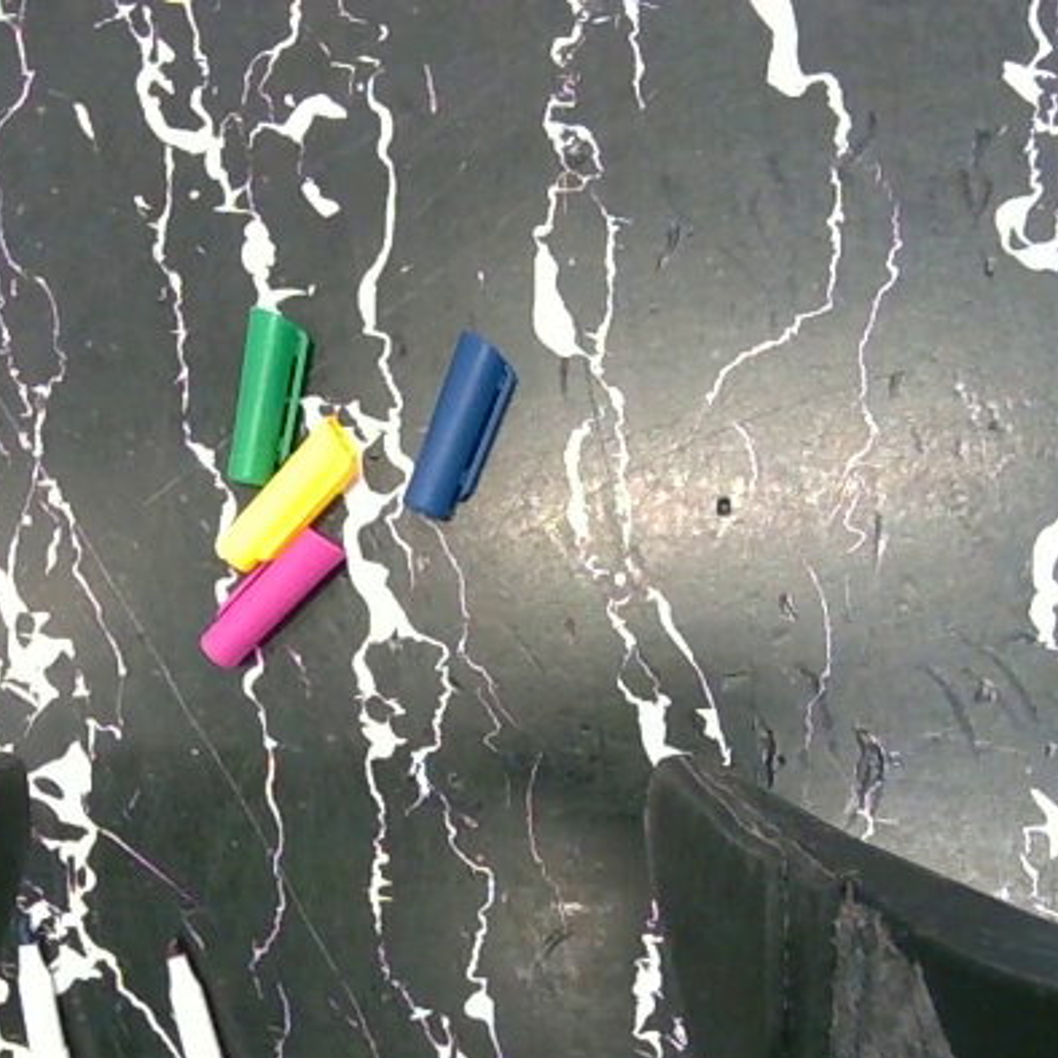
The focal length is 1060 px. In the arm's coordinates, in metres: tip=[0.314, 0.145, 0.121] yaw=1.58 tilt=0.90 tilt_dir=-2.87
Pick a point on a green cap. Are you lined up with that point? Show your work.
Green cap: at (275, 350)
Spot straight below the gripper: (484, 715)
Gap right in the image ≈ -0.048 m
Gap up in the image ≈ 0.086 m
Image right, in the arm's axes = (cos(yaw), sin(yaw)) = (cos(1.58), sin(1.58)) = (-0.009, 1.000)
Image up, in the arm's axes = (-sin(yaw), cos(yaw)) = (-1.000, -0.009)
Move = gap right · image right + gap up · image up = -0.048 · (-0.009, 1.000) + 0.086 · (-1.000, -0.009) = (-0.086, -0.049) m
Goal = tip + move = (0.314, 0.145) + (-0.086, -0.049) = (0.228, 0.096) m
Length of the move = √((-0.086)² + (-0.049)²) = 0.099 m
Lined up (within 0.02 m)? 0.099 ≥ 0.02, so no
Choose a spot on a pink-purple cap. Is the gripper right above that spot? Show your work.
Pink-purple cap: at (280, 584)
Spot straight below the gripper: (484, 715)
Gap right in the image ≈ -0.047 m
Gap up in the image ≈ 0.030 m
Image right, in the arm's axes = (cos(yaw), sin(yaw)) = (cos(1.58), sin(1.58)) = (-0.009, 1.000)
Image up, in the arm's axes = (-sin(yaw), cos(yaw)) = (-1.000, -0.009)
Move = gap right · image right + gap up · image up = -0.047 · (-0.009, 1.000) + 0.030 · (-1.000, -0.009) = (-0.030, -0.047) m
Goal = tip + move = (0.314, 0.145) + (-0.030, -0.047) = (0.284, 0.098) m
Length of the move = √((-0.030)² + (-0.047)²) = 0.056 m
Lined up (within 0.02 m)? 0.056 ≥ 0.02, so no
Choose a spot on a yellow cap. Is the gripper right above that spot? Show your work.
Yellow cap: at (318, 471)
Spot straight below the gripper: (484, 715)
Gap right in the image ≈ -0.038 m
Gap up in the image ≈ 0.057 m
Image right, in the arm's axes = (cos(yaw), sin(yaw)) = (cos(1.58), sin(1.58)) = (-0.009, 1.000)
Image up, in the arm's axes = (-sin(yaw), cos(yaw)) = (-1.000, -0.009)
Move = gap right · image right + gap up · image up = -0.038 · (-0.009, 1.000) + 0.057 · (-1.000, -0.009) = (-0.057, -0.039) m
Goal = tip + move = (0.314, 0.145) + (-0.057, -0.039) = (0.257, 0.106) m
Length of the move = √((-0.057)² + (-0.039)²) = 0.069 m
Lined up (within 0.02 m)? 0.069 ≥ 0.02, so no
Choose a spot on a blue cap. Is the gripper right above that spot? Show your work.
Blue cap: at (479, 388)
Spot straight below the gripper: (484, 715)
Gap right in the image ≈ 0.001 m
Gap up in the image ≈ 0.075 m
Image right, in the arm's axes = (cos(yaw), sin(yaw)) = (cos(1.58), sin(1.58)) = (-0.009, 1.000)
Image up, in the arm's axes = (-sin(yaw), cos(yaw)) = (-1.000, -0.009)
Move = gap right · image right + gap up · image up = 0.001 · (-0.009, 1.000) + 0.075 · (-1.000, -0.009) = (-0.075, 0.000) m
Goal = tip + move = (0.314, 0.145) + (-0.075, 0.000) = (0.239, 0.145) m
Length of the move = √((-0.075)² + 0.000²) = 0.075 m
Lined up (within 0.02 m)? 0.075 ≥ 0.02, so no
